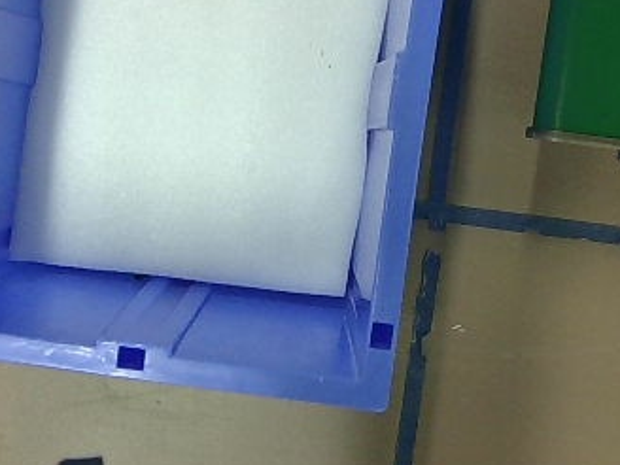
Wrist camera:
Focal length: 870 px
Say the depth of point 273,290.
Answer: 442 mm
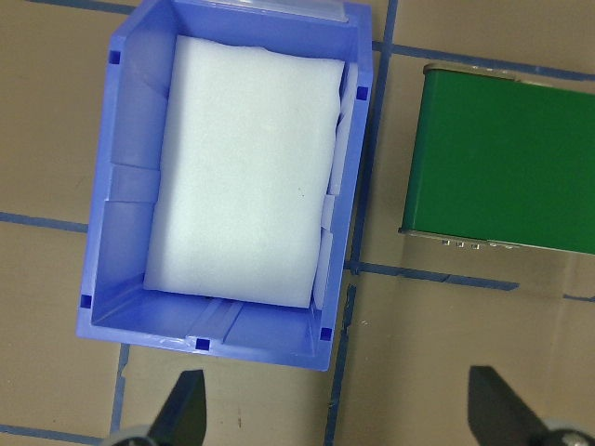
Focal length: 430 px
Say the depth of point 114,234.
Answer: 355 mm
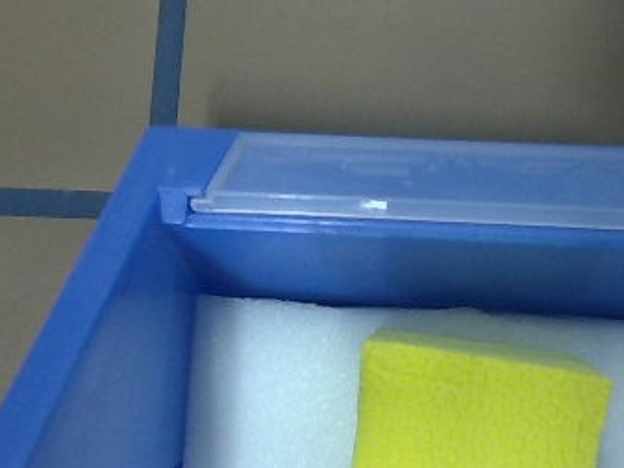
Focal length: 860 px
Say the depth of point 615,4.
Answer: 290 mm
